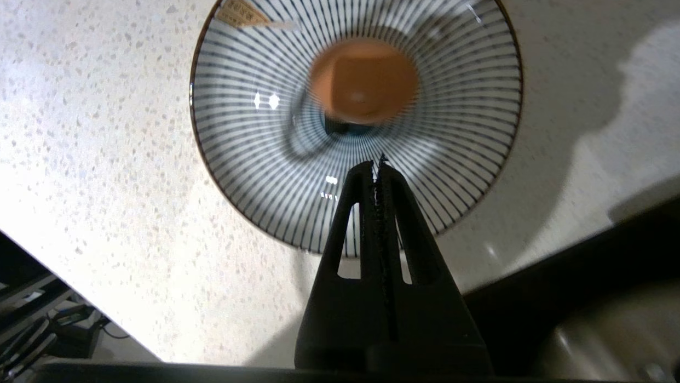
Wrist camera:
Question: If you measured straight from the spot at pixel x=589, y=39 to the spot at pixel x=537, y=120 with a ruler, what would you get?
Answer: ~53mm

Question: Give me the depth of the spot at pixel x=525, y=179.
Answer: ~248mm

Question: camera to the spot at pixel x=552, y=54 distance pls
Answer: ~214mm

